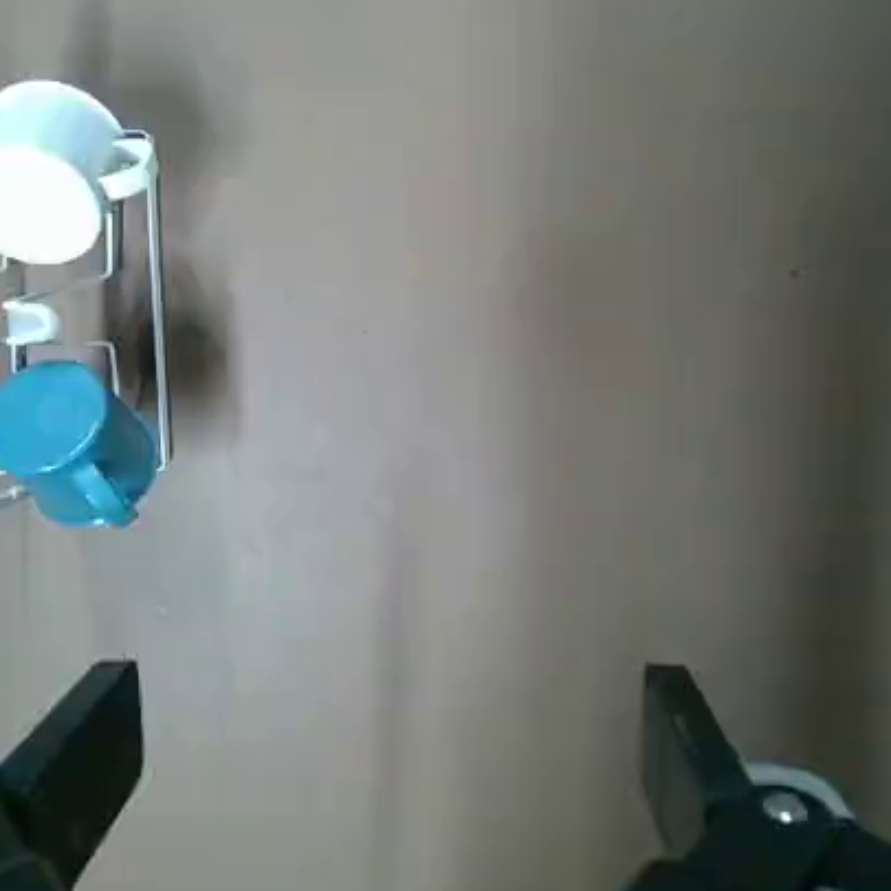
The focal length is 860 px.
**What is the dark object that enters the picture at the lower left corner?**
It is one of the fingers of the gripper.

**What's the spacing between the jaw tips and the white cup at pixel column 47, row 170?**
~34.7 centimetres

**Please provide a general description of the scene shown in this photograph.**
The photograph shows a mostly bare, greyish-brown surface viewed from a gripper-mounted camera. A metal wire rack holding blue and white cups stands at the left edge, casting soft shadows on the surface. Two dark gripper fingers extend into view from the lower corners.

